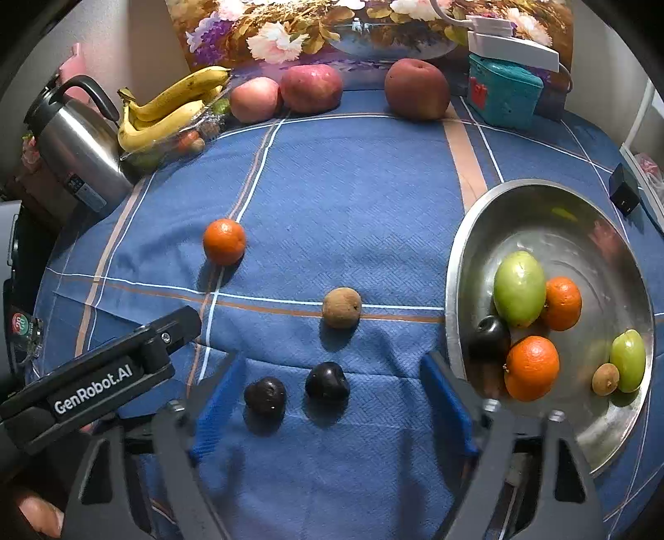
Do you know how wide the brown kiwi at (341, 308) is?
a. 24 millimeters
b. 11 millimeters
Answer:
a. 24 millimeters
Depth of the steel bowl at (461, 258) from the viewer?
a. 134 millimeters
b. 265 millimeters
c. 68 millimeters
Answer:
a. 134 millimeters
